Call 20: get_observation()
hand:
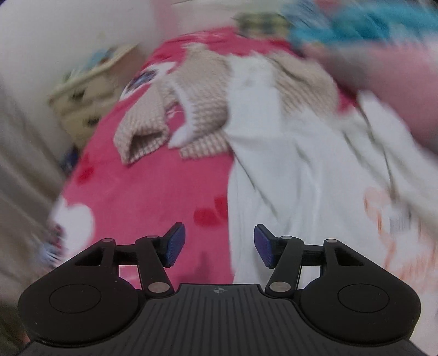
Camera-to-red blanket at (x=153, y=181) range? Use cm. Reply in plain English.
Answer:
31.6 cm or so.
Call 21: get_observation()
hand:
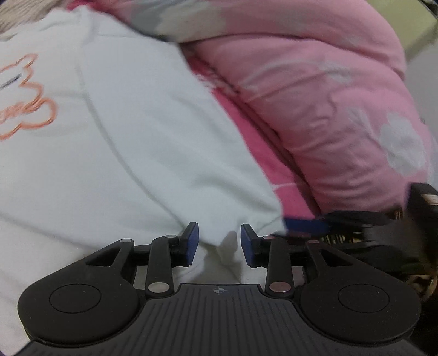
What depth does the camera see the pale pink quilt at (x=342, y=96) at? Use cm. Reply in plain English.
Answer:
Somewhere near 22.6 cm.
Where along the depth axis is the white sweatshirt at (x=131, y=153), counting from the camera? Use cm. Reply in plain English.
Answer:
17.3 cm.
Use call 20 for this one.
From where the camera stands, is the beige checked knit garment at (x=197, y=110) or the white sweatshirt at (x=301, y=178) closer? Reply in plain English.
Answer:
It's the white sweatshirt.
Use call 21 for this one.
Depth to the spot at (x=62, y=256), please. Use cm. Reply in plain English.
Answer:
I'd say 10.5 cm.
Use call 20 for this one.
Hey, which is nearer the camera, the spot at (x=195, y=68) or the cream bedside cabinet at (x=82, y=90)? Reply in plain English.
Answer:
the spot at (x=195, y=68)
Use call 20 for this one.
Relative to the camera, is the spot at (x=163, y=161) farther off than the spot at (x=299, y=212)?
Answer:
Yes
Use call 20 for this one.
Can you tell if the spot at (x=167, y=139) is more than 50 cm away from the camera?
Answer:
No
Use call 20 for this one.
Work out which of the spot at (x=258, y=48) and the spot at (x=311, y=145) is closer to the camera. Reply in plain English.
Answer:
The spot at (x=311, y=145), I think.
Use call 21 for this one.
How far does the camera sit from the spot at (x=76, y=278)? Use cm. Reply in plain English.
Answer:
I'd estimate 5.6 cm.
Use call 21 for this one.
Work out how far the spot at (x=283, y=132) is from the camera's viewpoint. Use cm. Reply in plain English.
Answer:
Maybe 29.2 cm.
